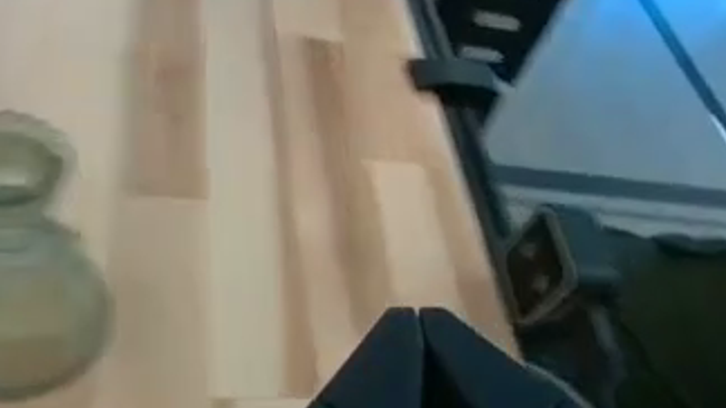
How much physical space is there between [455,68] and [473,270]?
15.0 centimetres

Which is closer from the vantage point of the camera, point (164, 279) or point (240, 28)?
point (164, 279)

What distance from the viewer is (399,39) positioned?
18.47 inches

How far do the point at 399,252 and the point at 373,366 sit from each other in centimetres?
26.8

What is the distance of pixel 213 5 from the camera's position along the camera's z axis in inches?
17.31

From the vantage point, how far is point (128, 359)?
277 mm

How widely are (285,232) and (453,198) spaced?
0.10 metres

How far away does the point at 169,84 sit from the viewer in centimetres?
38.5

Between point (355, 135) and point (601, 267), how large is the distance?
6.06 inches

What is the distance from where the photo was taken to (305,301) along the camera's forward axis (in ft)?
1.04

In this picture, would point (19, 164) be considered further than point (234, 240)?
No

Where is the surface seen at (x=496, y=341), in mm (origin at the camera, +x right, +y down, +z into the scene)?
(61, 63, 331)

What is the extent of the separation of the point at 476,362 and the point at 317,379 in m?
0.22

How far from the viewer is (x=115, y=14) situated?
41.0 centimetres

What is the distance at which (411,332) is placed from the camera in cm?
9.6

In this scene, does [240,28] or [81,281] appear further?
[240,28]

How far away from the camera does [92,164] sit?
0.34 metres

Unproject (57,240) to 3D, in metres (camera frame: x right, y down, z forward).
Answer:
(-0.108, 0.013, 0.255)

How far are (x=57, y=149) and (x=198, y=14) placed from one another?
8.53 inches

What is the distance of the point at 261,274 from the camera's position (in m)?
0.32

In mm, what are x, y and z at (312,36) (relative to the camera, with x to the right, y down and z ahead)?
(-31, -102, 446)
